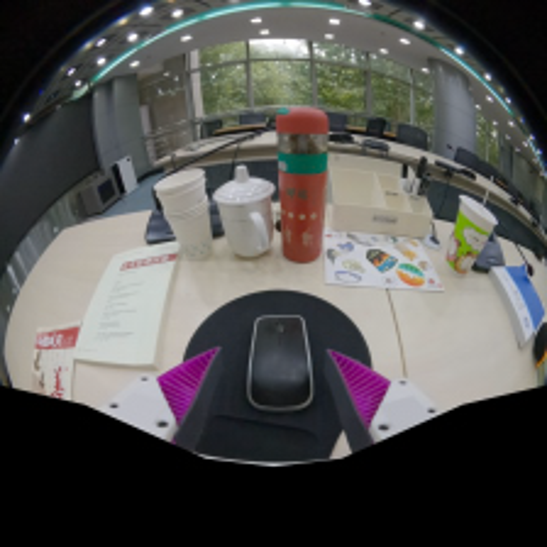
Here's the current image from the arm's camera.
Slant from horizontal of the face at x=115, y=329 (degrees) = 1
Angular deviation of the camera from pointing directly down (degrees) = 46
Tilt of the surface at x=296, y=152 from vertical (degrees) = 5
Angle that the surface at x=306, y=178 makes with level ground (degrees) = 85
